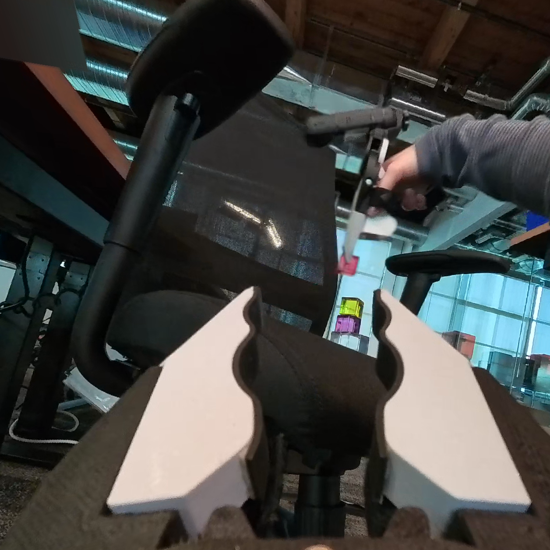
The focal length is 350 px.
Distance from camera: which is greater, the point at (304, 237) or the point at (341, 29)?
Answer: the point at (341, 29)
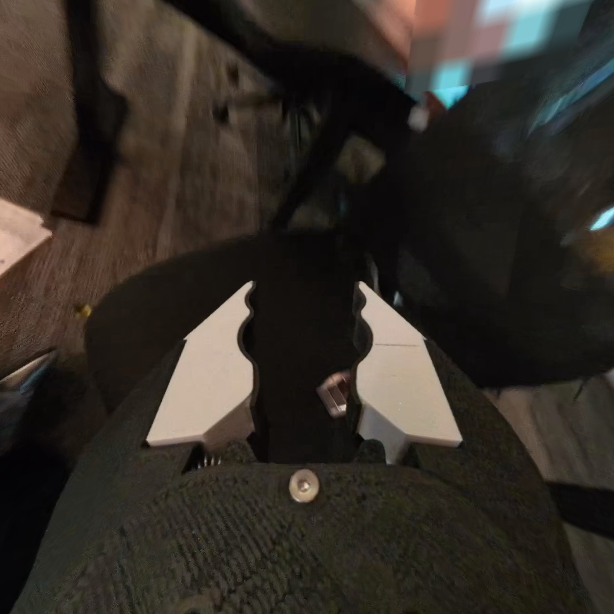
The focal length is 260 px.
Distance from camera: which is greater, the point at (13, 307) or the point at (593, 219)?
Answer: the point at (13, 307)
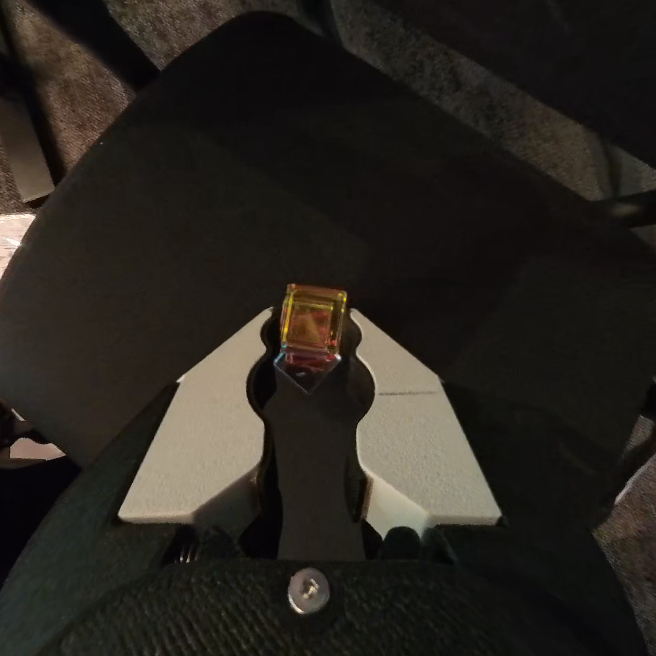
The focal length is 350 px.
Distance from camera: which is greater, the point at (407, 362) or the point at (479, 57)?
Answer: the point at (479, 57)
